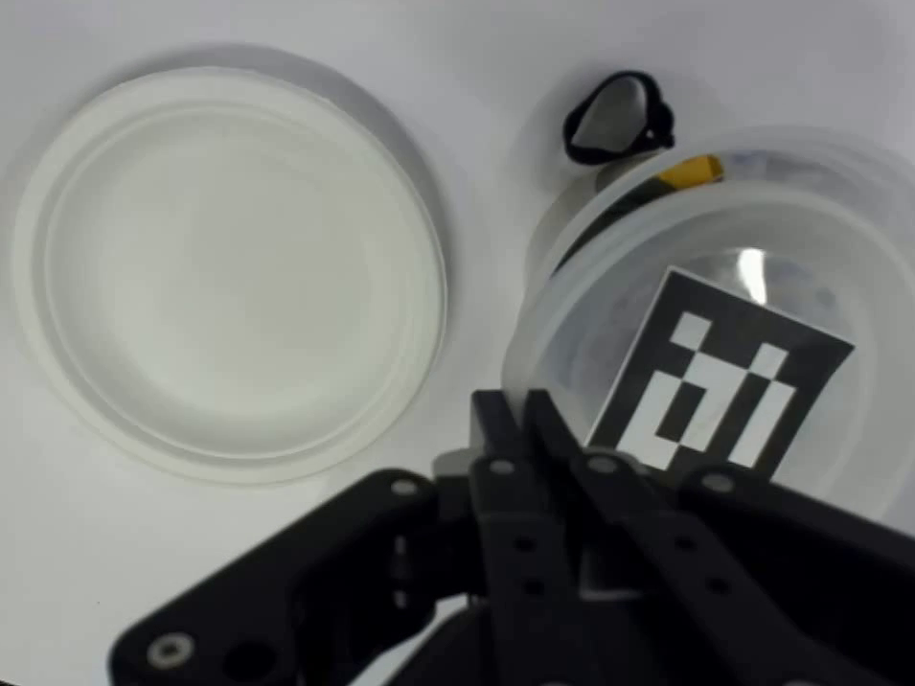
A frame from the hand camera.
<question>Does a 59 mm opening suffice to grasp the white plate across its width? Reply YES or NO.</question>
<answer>NO.</answer>
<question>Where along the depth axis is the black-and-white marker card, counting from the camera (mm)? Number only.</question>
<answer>176</answer>
